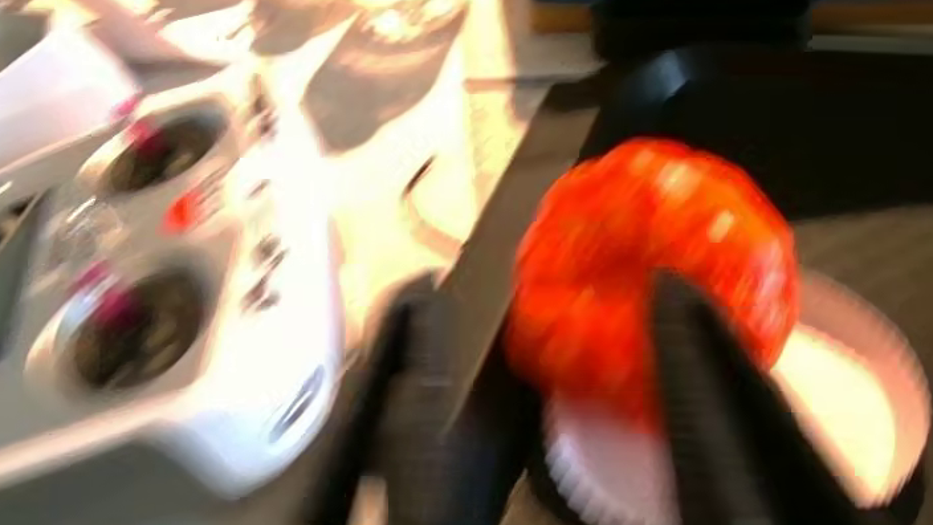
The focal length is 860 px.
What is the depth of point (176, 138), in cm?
31.6
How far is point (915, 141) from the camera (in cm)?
33.2
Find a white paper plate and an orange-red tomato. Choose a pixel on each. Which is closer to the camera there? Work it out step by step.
White paper plate: at (847, 371), depth: about 26.3 cm
Orange-red tomato: at (652, 208), depth: about 22.1 cm
Depths: 22.1 < 26.3
Closer: orange-red tomato
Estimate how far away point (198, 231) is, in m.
0.27
